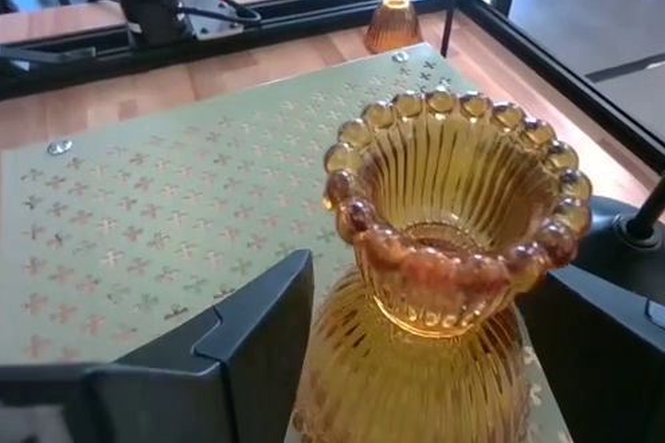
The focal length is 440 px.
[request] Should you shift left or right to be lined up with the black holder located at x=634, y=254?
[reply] right
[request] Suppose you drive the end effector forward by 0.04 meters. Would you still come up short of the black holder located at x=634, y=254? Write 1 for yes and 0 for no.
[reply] 0
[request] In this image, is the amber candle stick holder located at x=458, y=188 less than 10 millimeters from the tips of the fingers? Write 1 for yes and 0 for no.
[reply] 0
